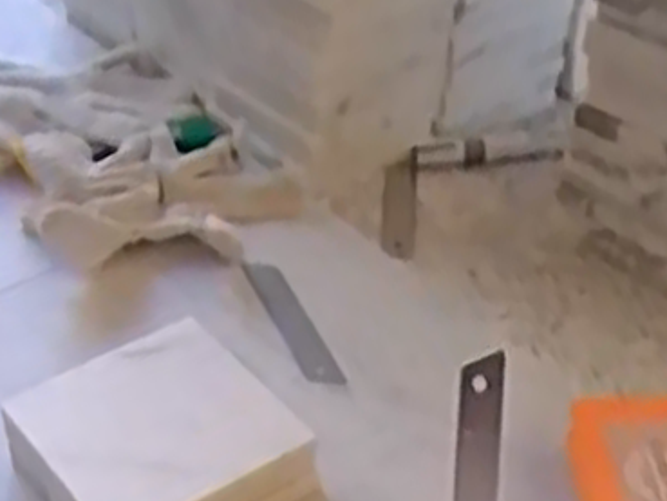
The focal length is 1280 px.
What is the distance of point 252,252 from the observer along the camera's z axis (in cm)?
69.1

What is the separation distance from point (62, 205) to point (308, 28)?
165mm

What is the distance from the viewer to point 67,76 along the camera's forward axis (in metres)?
0.822

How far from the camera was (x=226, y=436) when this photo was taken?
532 mm

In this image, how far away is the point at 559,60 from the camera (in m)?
0.834

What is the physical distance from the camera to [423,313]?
2.148 feet

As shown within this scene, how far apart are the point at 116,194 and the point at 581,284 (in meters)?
0.260

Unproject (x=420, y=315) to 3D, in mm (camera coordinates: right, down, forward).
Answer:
(44, 33, 654)

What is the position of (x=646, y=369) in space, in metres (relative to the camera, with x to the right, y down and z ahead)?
(0.156, 0.060, 0.641)

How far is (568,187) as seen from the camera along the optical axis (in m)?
0.717

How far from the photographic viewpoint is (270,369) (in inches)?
24.63

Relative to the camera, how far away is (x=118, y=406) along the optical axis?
55.5cm

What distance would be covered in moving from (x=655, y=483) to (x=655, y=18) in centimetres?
23.2

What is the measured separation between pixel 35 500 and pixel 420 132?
0.343 metres

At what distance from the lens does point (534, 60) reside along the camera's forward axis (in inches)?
32.33

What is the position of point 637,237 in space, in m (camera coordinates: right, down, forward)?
(0.163, -0.006, 0.692)
